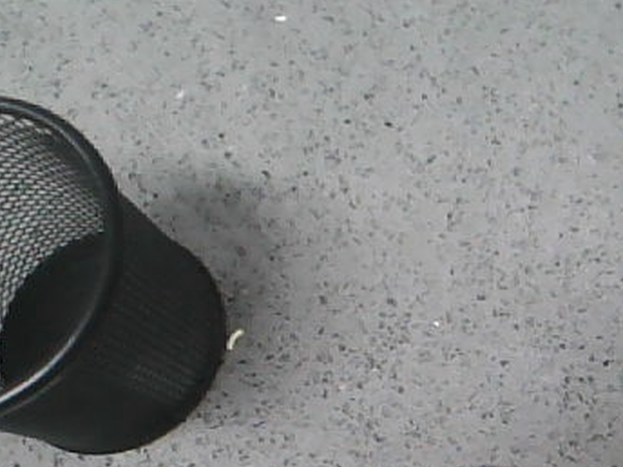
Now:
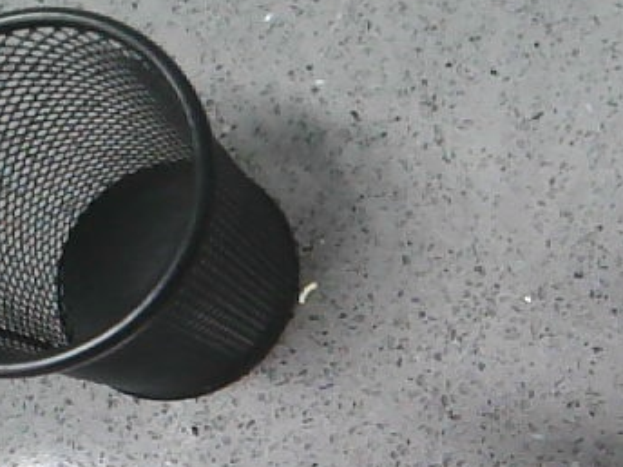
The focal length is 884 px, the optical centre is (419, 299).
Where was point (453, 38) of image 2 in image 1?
[350, 98]
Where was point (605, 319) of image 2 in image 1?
[509, 335]
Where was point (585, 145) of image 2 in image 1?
[476, 181]
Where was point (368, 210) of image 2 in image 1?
[285, 258]
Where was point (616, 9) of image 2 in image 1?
[492, 59]
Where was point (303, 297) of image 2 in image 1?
[231, 344]
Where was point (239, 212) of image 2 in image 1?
[155, 265]
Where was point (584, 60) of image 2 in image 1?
[467, 106]
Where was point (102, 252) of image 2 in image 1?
[39, 322]
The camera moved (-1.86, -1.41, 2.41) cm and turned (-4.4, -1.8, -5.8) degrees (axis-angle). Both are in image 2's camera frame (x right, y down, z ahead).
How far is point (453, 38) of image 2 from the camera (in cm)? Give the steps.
Same point in image 1: (350, 98)
Lens distortion: small
Without the rotation = (350, 98) rotated by (4.4, 1.8, 5.8) degrees = (401, 21)
Disparity in x = 401 - 453 = -52 px
Pixels from centre = 401 - 419 = -18 px
Depth = (focal length · move right - pixels from centre · move ahead) / disparity = (884 · (-1.86) - (-18) · 2.41) / (-52) = (-1644.24 - (-43.38)) / (-52) = -1600.86 / (-52) = 30.8 cm
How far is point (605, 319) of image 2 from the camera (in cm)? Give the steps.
Same point in image 1: (509, 335)
Lens distortion: small
Without the rotation = (509, 335) rotated by (4.4, 1.8, 5.8) degrees = (536, 278)
Disparity in x = 536 - 605 = -69 px
Pixels from centre = 536 - 419 = 117 px
Depth = (focal length · move right - pixels from centre · move ahead) / disparity = (884 · (-1.86) - 117 · 2.41) / (-69) = (-1644.24 - 281.97) / (-69) = -1926.21 / (-69) = 27.9 cm
